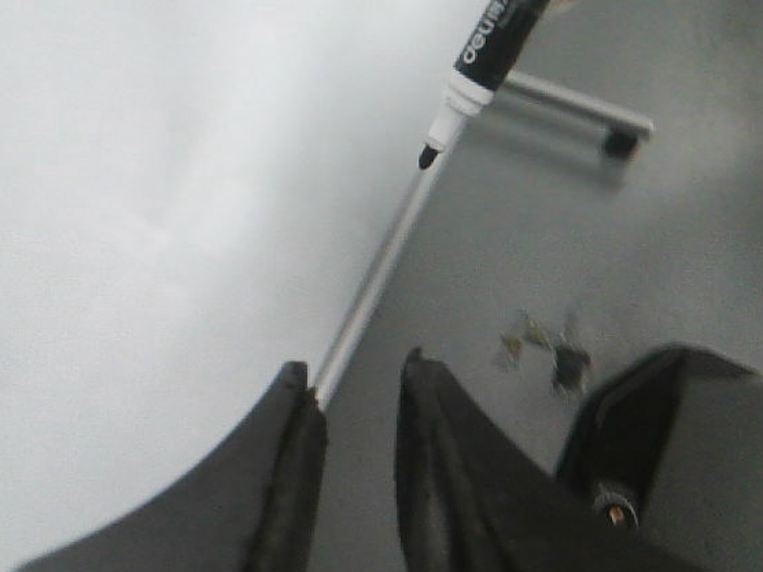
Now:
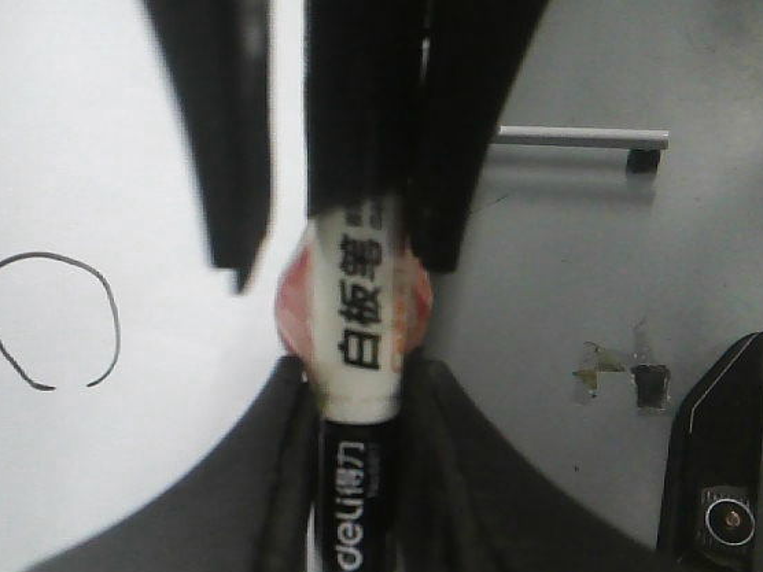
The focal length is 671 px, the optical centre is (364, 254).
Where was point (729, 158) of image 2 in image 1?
[702, 165]
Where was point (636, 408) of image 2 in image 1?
[551, 386]
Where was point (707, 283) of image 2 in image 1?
[647, 282]
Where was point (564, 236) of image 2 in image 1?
[525, 202]
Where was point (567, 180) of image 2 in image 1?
[542, 146]
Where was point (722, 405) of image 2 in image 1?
[634, 404]
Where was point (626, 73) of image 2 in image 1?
[628, 50]
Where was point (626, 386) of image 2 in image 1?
[547, 363]
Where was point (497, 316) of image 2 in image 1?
[441, 266]
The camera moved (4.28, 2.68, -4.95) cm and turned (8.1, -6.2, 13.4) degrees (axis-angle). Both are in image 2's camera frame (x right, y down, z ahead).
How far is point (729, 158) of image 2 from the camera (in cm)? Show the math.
Same point in image 1: (702, 165)
Lens distortion: small
With the camera's turn undone = (702, 165) rotated by (-8.1, 6.2, -13.4) degrees = (770, 169)
Parallax in x = 770 − 729 = 41 px
Pixels from centre = 770 − 364 = 406 px
Depth = (focal length × move right − pixels from centre × move ahead) ÷ parallax = (671 × 4.28 − 406 × (-4.95)) ÷ 41 = (2871.88 − (-2009.7)) ÷ 41 = 4881.58 ÷ 41 = 119.1 cm
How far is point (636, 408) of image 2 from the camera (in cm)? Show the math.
Same point in image 1: (551, 386)
Lens distortion: small
With the camera's turn undone = (551, 386) rotated by (-8.1, 6.2, -13.4) degrees = (679, 434)
Parallax in x = 679 − 636 = 43 px
Pixels from centre = 679 − 364 = 315 px
Depth = (focal length × move right − pixels from centre × move ahead) ÷ parallax = (671 × 4.28 − 315 × (-4.95)) ÷ 43 = (2871.88 − (-1559.25)) ÷ 43 = 4431.13 ÷ 43 = 103.0 cm
